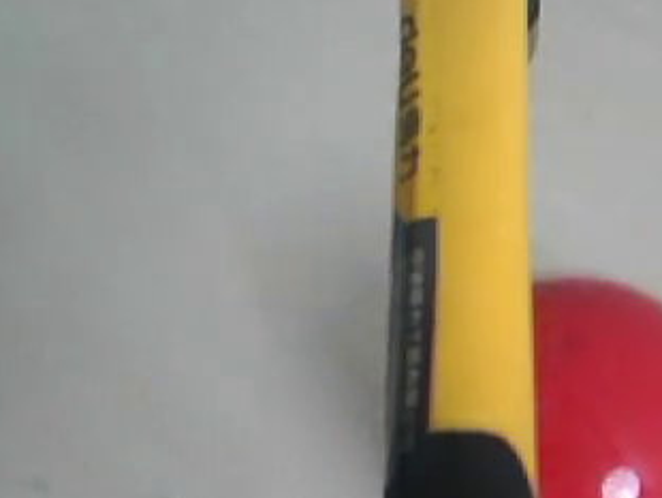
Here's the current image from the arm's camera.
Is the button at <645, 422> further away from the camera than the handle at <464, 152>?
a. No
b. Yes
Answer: b
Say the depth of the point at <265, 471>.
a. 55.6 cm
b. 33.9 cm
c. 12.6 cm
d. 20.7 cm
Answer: b
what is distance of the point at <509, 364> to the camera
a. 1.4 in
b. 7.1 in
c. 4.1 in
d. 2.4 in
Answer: c
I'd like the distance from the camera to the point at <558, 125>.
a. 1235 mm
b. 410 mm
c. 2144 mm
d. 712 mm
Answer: b
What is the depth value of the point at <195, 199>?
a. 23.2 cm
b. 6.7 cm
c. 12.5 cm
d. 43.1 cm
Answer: d
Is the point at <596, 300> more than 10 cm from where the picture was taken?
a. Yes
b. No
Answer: a
